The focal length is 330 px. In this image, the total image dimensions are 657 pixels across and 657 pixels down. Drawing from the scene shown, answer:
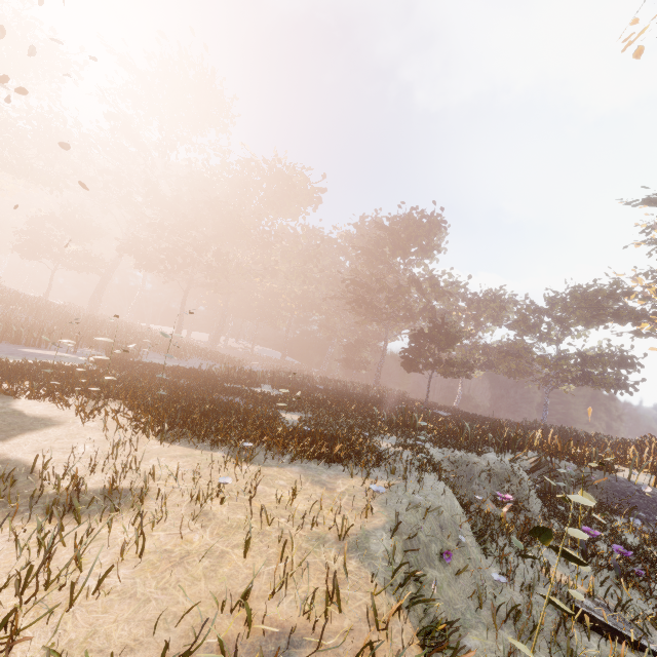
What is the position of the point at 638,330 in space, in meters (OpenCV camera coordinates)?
(32.42, 0.16, 34.41)

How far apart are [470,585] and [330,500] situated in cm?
265

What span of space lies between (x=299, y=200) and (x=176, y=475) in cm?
5558

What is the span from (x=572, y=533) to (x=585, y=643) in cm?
142

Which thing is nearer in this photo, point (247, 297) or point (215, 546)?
point (215, 546)

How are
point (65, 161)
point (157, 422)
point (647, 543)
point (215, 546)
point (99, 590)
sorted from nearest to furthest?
point (99, 590) → point (215, 546) → point (157, 422) → point (647, 543) → point (65, 161)

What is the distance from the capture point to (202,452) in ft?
21.5

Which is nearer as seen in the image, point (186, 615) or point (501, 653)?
point (186, 615)

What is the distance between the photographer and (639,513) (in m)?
10.8

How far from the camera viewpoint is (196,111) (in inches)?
2034

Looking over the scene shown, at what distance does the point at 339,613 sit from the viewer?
120 inches

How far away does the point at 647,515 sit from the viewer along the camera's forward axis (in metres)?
11.4

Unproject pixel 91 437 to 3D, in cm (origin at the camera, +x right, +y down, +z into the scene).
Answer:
(-458, 212, 636)

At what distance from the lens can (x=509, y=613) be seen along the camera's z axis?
4.72 m

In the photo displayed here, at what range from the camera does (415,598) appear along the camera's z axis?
3441 mm

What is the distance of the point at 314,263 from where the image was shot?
54062mm

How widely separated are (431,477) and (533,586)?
2.47 meters

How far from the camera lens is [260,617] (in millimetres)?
2891

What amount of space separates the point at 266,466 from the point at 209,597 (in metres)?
3.30

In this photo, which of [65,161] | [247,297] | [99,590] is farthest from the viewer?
[247,297]

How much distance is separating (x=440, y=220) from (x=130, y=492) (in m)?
46.3

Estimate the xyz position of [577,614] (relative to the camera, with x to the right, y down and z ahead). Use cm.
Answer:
(355, 407, 468)

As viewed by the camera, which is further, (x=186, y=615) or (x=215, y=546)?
(x=215, y=546)
